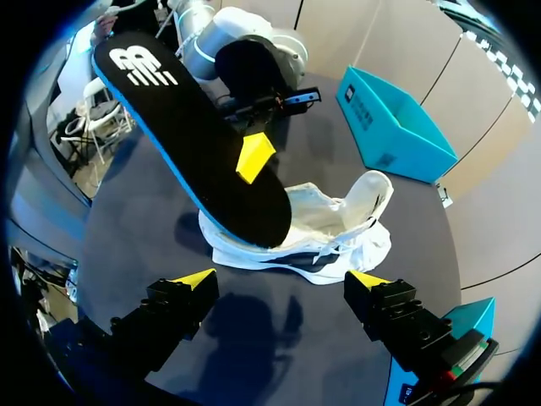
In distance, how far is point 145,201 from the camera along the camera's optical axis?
261mm

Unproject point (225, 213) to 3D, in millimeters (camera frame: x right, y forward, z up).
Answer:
(-38, 114, -4)

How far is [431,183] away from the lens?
17.26 inches

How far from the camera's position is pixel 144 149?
0.31 metres

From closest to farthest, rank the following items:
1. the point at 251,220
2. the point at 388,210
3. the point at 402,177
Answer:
the point at 251,220, the point at 388,210, the point at 402,177

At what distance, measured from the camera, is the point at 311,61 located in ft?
3.73

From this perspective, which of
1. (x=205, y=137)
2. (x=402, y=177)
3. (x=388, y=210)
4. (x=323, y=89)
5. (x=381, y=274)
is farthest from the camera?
(x=323, y=89)

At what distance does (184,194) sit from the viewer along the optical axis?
0.28 m

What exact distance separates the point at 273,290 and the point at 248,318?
0.06m

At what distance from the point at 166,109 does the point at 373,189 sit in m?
0.17

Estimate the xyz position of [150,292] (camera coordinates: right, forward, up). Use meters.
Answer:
(-0.065, 0.062, -0.041)

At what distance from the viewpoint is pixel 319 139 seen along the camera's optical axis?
40.6cm

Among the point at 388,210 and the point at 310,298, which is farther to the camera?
the point at 388,210

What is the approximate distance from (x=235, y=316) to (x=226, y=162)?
210 millimetres

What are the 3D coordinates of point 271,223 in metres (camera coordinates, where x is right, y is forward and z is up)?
(-0.011, 0.176, -0.016)

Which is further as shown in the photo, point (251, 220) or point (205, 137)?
point (251, 220)

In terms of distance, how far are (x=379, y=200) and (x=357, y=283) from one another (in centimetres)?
8.9

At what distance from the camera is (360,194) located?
16.7 centimetres

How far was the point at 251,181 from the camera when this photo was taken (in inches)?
5.83

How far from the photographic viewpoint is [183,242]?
24.6 centimetres

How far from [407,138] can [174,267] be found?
497 mm

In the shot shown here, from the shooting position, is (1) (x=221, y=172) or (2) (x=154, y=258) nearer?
(1) (x=221, y=172)

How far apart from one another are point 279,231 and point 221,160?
0.10 m
